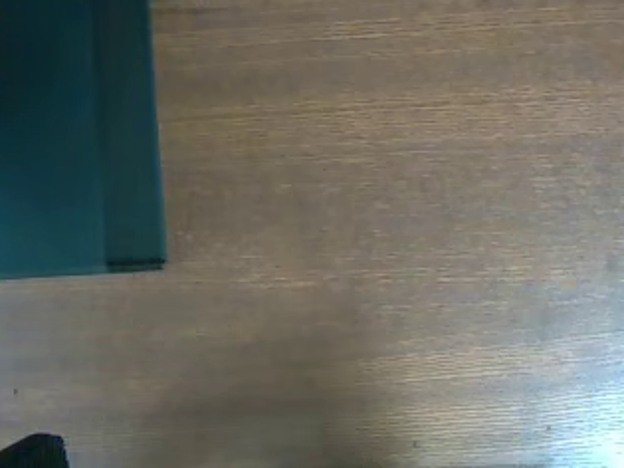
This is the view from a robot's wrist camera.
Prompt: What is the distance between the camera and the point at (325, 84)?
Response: ~40.4 centimetres

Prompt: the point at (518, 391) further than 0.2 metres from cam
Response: yes

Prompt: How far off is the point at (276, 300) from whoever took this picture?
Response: ~40.8 centimetres

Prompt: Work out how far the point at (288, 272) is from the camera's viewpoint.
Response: ~40.7 centimetres

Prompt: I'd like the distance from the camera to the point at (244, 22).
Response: ~41.2 centimetres

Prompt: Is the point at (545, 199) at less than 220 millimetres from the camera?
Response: no

